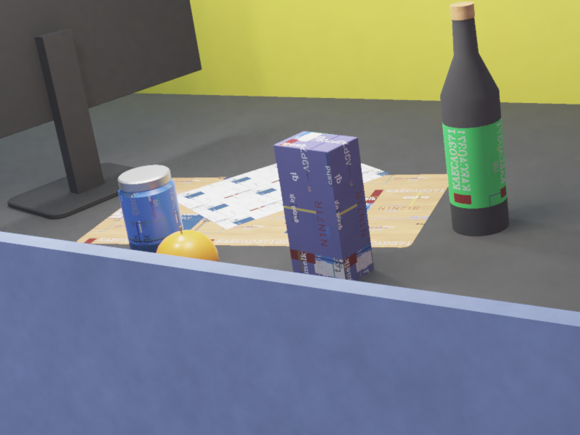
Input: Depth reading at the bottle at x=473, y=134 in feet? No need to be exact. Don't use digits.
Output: Four feet
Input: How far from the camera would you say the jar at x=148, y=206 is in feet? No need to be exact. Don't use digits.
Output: Four feet
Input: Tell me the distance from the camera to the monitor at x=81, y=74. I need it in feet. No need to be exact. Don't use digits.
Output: Six feet
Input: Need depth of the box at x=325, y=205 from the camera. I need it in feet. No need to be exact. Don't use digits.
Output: Four feet
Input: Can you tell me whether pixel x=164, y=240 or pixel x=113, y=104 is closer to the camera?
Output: Pixel x=164, y=240
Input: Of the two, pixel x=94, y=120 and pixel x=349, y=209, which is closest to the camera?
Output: Pixel x=349, y=209
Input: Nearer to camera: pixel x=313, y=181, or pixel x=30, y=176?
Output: Pixel x=313, y=181
